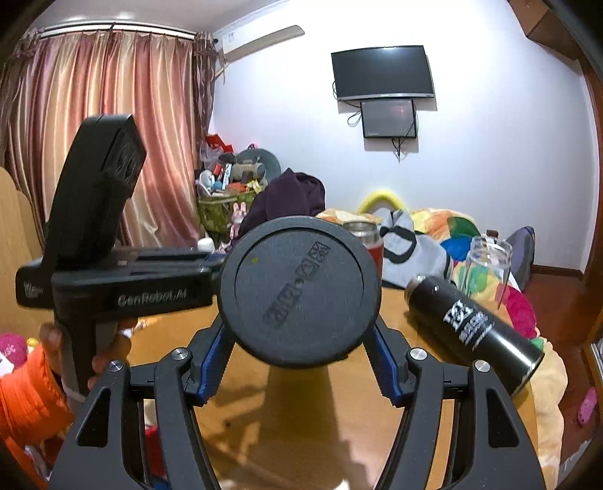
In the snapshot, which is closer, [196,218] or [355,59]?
[355,59]

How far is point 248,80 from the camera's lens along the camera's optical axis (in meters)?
1.793

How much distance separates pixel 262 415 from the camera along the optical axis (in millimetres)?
172

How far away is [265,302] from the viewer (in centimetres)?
8.3

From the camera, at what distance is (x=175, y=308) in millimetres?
84

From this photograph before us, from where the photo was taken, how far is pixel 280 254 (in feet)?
0.304

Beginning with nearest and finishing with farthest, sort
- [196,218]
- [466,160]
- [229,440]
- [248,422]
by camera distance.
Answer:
[229,440], [248,422], [466,160], [196,218]

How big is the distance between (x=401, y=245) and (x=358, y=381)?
1.475ft

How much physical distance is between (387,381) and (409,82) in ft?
6.065

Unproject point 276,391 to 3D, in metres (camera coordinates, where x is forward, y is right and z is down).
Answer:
(0.200, -0.020, 0.139)

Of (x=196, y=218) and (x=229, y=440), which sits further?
(x=196, y=218)

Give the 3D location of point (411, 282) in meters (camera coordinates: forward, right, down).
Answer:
(0.287, 0.156, 0.044)

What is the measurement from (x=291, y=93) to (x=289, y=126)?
1.019 feet

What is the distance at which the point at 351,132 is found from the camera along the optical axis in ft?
5.327

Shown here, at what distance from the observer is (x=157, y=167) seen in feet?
5.485

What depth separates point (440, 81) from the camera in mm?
1109

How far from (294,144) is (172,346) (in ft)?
6.336

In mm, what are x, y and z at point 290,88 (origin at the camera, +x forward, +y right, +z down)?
(1671, -46, -1405)

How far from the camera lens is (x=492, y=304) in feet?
0.695

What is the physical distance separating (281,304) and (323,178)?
6.324ft

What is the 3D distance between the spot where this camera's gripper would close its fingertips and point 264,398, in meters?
0.127

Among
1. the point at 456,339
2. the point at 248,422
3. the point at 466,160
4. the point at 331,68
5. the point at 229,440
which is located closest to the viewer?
the point at 229,440

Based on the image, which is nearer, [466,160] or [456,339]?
[456,339]

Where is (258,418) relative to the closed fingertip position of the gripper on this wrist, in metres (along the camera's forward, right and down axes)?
(0.039, -0.035, 0.115)

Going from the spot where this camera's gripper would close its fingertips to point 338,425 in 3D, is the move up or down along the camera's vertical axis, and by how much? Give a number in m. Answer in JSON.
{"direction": "down", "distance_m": 0.114}

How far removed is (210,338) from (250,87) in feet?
7.864

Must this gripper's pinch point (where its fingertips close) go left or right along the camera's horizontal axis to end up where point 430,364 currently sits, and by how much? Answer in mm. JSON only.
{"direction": "right", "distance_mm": 49}
